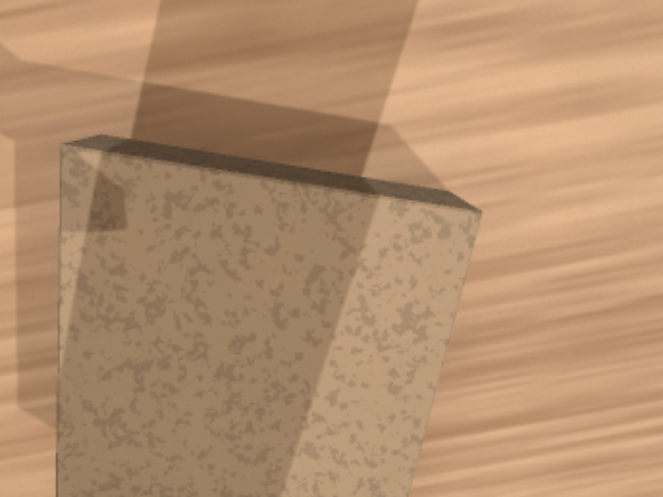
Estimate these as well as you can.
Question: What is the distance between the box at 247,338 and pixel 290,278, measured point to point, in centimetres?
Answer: Approx. 2.2 centimetres

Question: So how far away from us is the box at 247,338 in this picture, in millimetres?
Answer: Approx. 170 millimetres

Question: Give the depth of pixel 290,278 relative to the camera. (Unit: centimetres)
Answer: Approx. 16.6 centimetres

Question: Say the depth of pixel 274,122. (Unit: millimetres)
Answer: Approx. 192 millimetres

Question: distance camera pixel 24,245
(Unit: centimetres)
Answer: Approx. 19.6 centimetres

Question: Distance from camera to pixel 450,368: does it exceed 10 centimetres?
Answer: Yes

